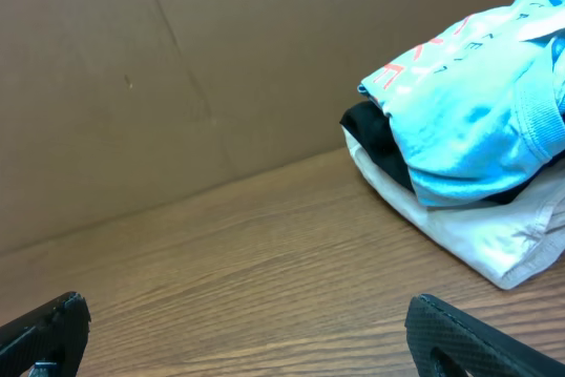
In the left-right direction, the cloth seen at column 475, row 92 is displaced from the claw by 0.176m right.
As shown by the wrist cam, the gripper reaches the cloth seen at column 475, row 92 in aim by moving up.
The image puts the cloth seen at column 475, row 92 at a depth of 0.262m.
